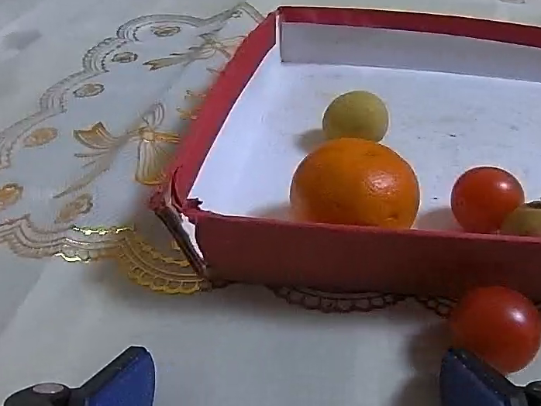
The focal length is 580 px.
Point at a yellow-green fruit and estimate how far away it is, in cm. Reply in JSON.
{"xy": [355, 115], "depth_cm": 24.7}
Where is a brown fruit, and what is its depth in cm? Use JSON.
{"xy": [539, 220], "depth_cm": 18.1}
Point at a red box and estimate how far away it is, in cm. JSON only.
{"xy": [537, 263], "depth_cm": 16.6}
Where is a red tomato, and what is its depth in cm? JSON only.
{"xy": [487, 199], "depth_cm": 19.8}
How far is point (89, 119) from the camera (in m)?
0.288
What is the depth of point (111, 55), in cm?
35.8
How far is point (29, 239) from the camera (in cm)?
21.1
